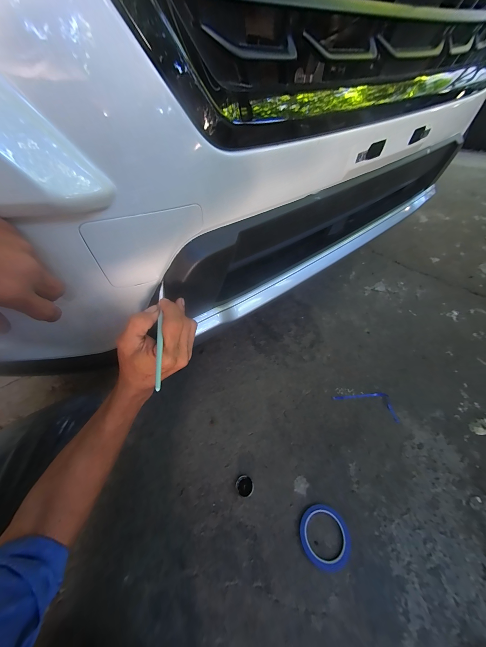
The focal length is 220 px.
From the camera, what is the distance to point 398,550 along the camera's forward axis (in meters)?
0.456

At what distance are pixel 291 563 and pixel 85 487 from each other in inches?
17.56

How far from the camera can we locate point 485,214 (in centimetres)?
136.8

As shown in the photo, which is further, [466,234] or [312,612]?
[466,234]

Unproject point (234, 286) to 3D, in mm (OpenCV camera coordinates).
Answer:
(-17, -74, 444)

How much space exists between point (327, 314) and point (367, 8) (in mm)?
722

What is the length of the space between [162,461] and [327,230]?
0.719m

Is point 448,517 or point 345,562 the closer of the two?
point 345,562

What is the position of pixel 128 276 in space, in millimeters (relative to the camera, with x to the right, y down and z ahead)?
(-143, -60, 279)

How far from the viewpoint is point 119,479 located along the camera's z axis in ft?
1.779

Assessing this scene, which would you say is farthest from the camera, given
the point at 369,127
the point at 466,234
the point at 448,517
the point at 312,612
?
the point at 466,234

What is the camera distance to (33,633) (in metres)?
0.208

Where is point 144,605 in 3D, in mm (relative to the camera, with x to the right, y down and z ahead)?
(-186, 534, 420)

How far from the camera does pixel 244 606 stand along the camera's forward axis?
1.364 ft

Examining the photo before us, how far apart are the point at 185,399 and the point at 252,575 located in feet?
1.307

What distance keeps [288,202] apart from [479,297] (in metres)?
1.055

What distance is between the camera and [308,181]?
0.322 meters

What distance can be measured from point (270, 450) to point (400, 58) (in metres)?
0.780

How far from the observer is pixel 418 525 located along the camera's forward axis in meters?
0.479

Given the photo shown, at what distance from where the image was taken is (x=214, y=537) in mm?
475

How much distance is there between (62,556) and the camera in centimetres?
25.2

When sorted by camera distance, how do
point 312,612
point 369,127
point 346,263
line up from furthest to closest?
1. point 346,263
2. point 312,612
3. point 369,127
